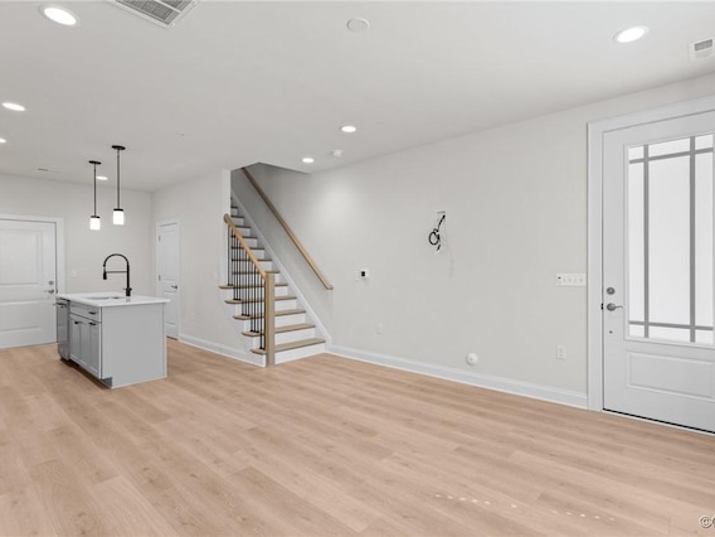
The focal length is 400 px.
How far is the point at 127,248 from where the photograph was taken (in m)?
7.40

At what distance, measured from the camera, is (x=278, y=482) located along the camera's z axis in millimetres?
2401

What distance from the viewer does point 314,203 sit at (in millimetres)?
6071

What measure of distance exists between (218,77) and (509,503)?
3.38 metres

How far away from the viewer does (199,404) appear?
3790 millimetres

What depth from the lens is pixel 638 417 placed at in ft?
10.4

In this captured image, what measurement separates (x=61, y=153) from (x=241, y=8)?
13.5 ft

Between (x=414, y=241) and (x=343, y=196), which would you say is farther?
(x=343, y=196)

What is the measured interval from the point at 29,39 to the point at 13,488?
2672mm

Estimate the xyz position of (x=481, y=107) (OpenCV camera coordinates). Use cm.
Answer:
(111, -143, 350)

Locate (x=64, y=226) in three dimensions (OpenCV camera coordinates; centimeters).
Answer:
(-478, -69, 675)

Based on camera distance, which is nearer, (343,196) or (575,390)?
(575,390)

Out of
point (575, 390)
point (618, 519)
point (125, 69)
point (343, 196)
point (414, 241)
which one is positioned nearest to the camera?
point (618, 519)

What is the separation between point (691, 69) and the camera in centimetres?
278

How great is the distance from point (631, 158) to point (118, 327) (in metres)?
5.22

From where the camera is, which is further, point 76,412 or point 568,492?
point 76,412

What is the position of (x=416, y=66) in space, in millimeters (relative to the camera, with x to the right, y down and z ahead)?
(416, -1420, 2783)

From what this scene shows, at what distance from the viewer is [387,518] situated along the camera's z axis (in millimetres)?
2038

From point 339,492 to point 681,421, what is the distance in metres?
2.70

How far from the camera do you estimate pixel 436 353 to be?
4.53 m

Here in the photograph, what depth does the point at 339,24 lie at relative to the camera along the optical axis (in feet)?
7.59

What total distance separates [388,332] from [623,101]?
11.1 feet

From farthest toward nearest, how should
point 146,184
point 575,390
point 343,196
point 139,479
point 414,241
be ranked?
point 146,184, point 343,196, point 414,241, point 575,390, point 139,479
